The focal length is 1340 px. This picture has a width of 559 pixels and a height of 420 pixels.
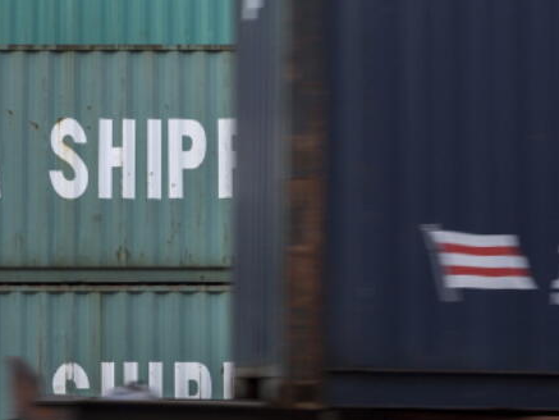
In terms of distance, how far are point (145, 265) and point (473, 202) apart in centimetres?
843

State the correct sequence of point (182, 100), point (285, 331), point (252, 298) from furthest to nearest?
point (182, 100) > point (252, 298) > point (285, 331)

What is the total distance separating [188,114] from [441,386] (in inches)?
348

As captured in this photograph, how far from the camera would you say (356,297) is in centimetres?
545

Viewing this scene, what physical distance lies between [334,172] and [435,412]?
1.09 metres

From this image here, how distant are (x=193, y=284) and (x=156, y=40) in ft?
11.1

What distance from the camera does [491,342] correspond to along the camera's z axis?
18.0 ft

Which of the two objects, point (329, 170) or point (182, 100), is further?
point (182, 100)

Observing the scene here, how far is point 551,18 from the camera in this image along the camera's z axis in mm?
5672

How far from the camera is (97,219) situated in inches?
541

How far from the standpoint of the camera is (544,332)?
5.51m

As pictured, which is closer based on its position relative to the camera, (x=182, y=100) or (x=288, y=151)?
(x=288, y=151)

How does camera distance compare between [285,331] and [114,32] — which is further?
[114,32]

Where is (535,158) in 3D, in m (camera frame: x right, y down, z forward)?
(1.02, -0.21, 5.58)

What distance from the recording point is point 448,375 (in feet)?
18.0

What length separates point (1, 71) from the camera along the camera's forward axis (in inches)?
544

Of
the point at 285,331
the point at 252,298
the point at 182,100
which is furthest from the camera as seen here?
the point at 182,100

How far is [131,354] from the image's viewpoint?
13.4 meters

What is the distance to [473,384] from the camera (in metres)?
5.50

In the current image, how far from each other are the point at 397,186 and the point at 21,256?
8657 millimetres

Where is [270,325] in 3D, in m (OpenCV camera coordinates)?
(-0.04, 0.51, 5.99)

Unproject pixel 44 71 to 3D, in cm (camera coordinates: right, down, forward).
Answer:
(-246, -146, 1390)

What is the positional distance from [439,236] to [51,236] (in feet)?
28.6
